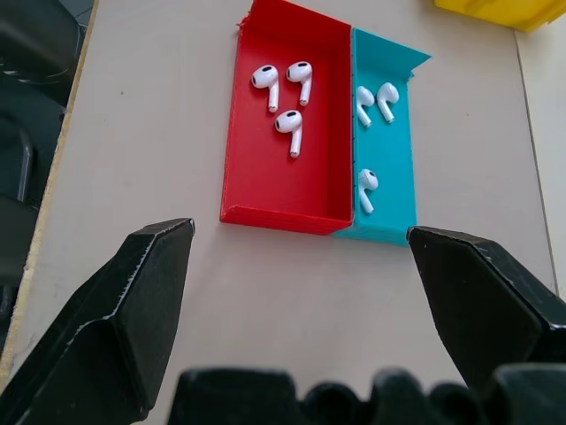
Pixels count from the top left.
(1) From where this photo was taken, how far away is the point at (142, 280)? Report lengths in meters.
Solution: roughly 0.066 m
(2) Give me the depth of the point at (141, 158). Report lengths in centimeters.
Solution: roughly 20.4 cm
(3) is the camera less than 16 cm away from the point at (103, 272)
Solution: yes
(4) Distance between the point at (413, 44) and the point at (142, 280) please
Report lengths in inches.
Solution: roughly 13.1 in
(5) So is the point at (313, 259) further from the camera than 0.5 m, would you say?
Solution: no
